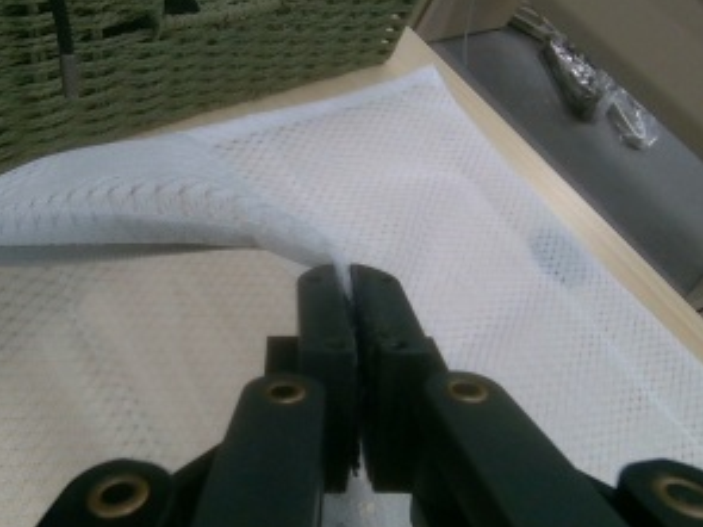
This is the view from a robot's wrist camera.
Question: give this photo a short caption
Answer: robot gripper pinching a piece of fabric

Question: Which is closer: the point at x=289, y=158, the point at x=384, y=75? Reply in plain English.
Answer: Pretty sure it's the point at x=289, y=158.

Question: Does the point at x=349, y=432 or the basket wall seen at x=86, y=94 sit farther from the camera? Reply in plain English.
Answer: The basket wall seen at x=86, y=94, it's more distant.

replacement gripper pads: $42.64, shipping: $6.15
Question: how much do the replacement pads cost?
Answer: $42.64

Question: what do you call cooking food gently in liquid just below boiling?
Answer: simmering

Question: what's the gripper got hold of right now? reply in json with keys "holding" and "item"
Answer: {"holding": true, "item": "white mesh fabric"}

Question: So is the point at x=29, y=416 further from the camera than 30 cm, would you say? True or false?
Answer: False.

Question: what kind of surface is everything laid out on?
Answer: a light wooden tabletop

